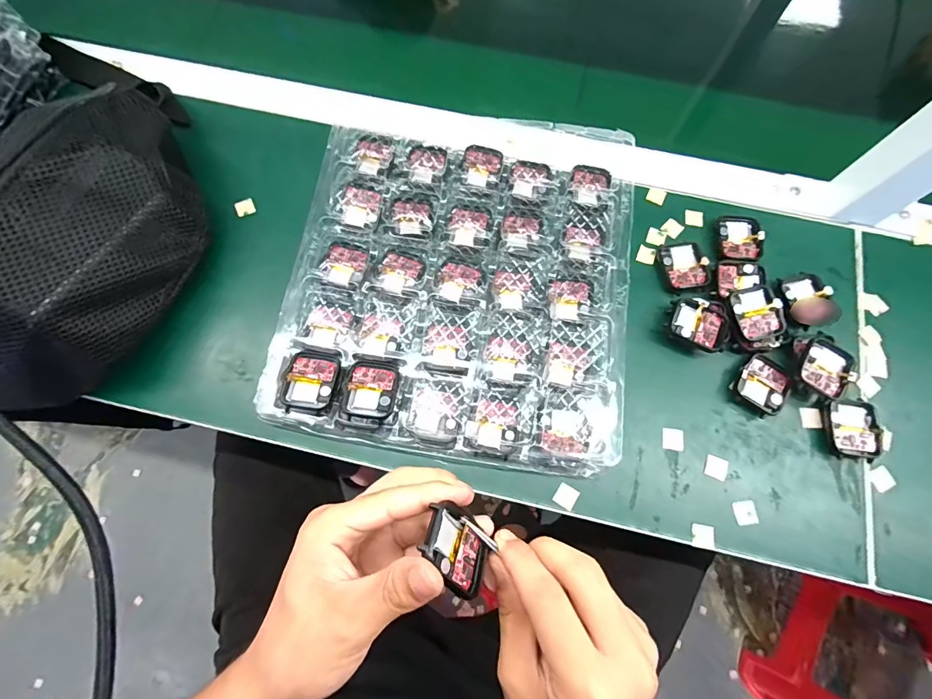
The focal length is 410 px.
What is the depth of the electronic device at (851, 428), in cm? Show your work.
Edges: (854, 401), (855, 458)
Physical span ~ 4.4 cm
Span in the image = sqrt((855 - 854)**2 + (458 - 401)**2) = 57 px
Depth = focal length * physical span / span in the image = 410 * 4.4 / 57 = 31.6 cm
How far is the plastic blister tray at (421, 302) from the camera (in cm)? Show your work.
Edges: (290, 278), (625, 335)
Physical span ~ 28.3 cm
Span in the image = sqrt((625 - 290)**2 + (335 - 278)**2) = 340 px
Depth = focal length * physical span / span in the image = 410 * 28.3 / 340 = 34.1 cm
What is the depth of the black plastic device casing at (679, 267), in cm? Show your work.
Edges: (657, 263), (709, 263)
Physical span ~ 4.5 cm
Span in the image = 709 - 657 = 52 px
Depth = focal length * physical span / span in the image = 410 * 4.5 / 52 = 35.5 cm
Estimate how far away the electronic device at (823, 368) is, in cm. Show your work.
Edges: (805, 347), (853, 380)
Physical span ~ 4.6 cm
Span in the image = sqrt((853 - 805)**2 + (380 - 347)**2) = 58 px
Depth = focal length * physical span / span in the image = 410 * 4.6 / 58 = 32.5 cm
